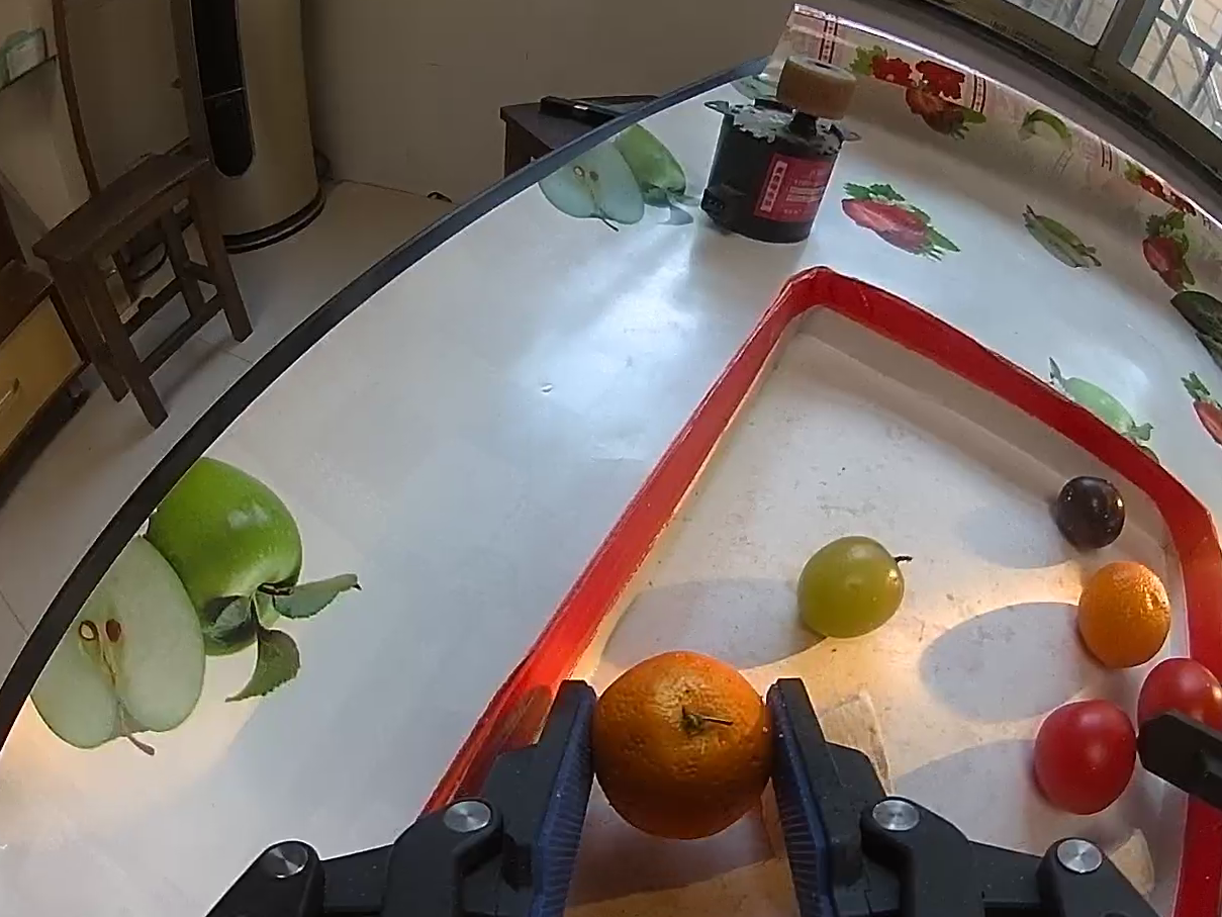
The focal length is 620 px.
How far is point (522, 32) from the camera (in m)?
1.080
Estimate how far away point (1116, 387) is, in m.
0.281
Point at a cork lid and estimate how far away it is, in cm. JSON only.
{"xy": [820, 90], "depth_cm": 21.4}
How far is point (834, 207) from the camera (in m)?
0.316
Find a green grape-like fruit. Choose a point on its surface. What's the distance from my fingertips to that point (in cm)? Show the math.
Where the fingertips would meet: pixel (677, 699), depth: about 13.1 cm
Green grape-like fruit: pixel (853, 582), depth: about 15.0 cm
Forward = object depth - fingertip depth = 15.0 - 13.1 = 1.9 cm
Right of the fingertips: about 4.3 cm
Down from the fingertips: about -2.3 cm
Distance = sqrt(forward^2 + right^2 + down^2) = sqrt(1.9^2 + 4.3^2 + (-2.3)^2) = 5.2 cm
